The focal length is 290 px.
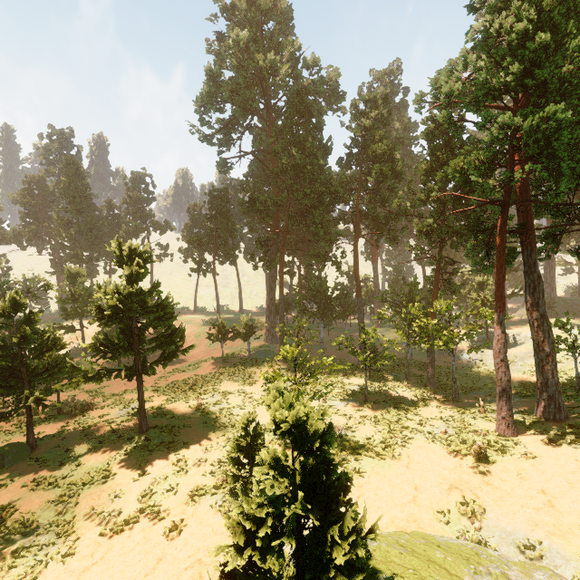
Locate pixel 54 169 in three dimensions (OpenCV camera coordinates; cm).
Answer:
(-5111, -2630, 6303)

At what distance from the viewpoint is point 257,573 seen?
528 cm

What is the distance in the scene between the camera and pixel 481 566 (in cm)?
651

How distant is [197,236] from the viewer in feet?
164

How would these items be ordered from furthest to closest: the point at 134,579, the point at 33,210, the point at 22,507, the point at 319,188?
the point at 33,210
the point at 319,188
the point at 22,507
the point at 134,579

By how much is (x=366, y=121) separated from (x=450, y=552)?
115 ft

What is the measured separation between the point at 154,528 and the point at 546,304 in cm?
5662

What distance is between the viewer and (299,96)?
105 feet

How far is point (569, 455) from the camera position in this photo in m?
12.1

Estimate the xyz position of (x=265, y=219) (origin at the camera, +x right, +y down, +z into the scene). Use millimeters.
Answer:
(-2958, -8651, 35719)

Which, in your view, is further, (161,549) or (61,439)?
(61,439)

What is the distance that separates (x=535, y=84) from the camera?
39.9ft

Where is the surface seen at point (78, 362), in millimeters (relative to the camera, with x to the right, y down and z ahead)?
(-26383, 9096, 36156)

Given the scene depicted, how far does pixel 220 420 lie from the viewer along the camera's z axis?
725 inches

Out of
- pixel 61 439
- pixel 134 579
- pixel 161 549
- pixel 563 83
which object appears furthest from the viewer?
pixel 61 439

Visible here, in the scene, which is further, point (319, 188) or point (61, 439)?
point (319, 188)

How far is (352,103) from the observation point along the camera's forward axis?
31406 millimetres

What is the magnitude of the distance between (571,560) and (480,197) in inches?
730

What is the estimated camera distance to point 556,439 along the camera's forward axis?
13.3m

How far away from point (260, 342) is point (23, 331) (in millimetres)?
27199

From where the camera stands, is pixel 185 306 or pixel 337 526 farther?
pixel 185 306

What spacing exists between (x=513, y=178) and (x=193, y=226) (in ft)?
190

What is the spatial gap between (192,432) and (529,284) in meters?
20.9
